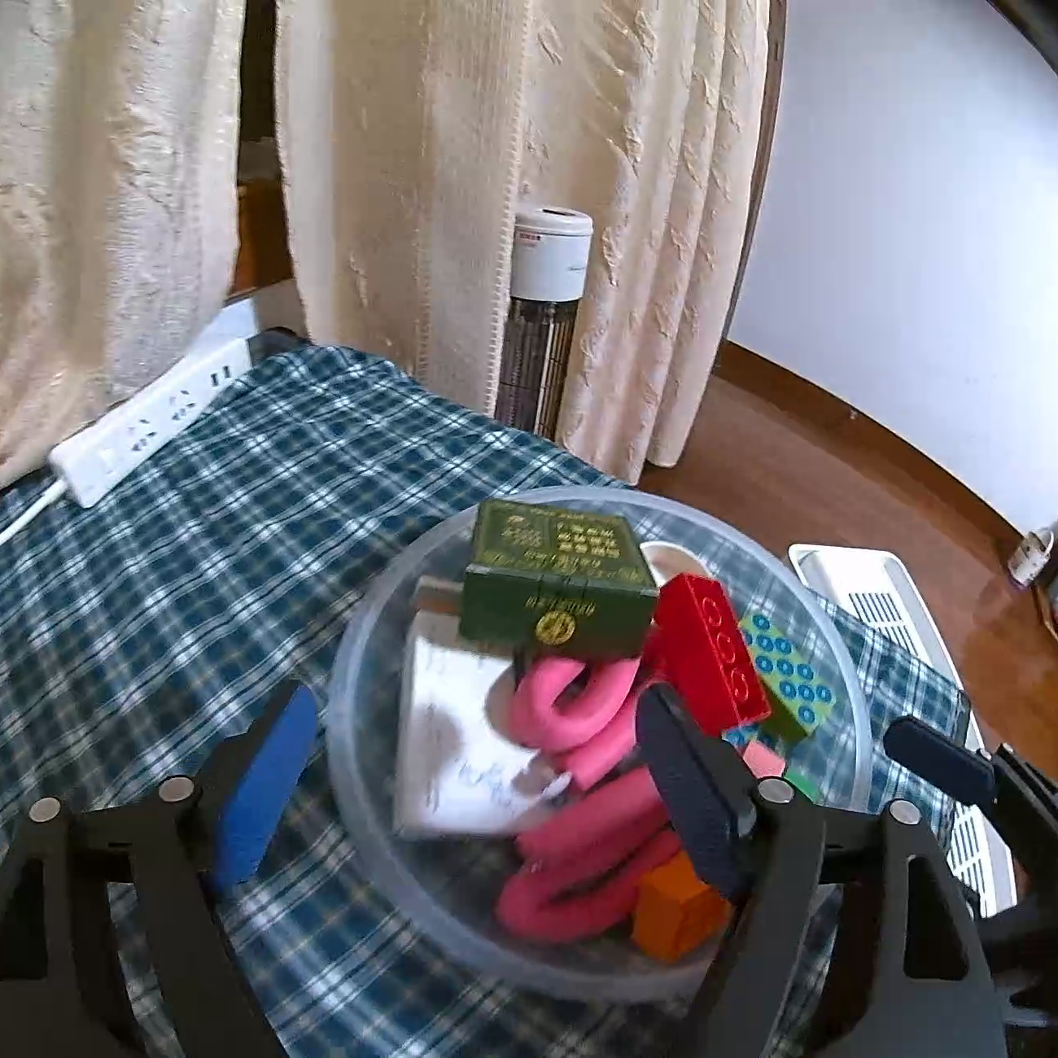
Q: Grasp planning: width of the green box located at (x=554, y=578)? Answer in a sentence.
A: In reality, the green box located at (x=554, y=578) is 2.5 inches wide.
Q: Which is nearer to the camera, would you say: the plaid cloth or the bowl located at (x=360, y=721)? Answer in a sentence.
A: Of the two, the plaid cloth and the bowl located at (x=360, y=721), the one nearest the camera is the bowl.
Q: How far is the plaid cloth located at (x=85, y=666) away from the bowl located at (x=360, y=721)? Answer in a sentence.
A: The segment joining the plaid cloth located at (x=85, y=666) and the bowl located at (x=360, y=721) has a length of 6.4 inches.
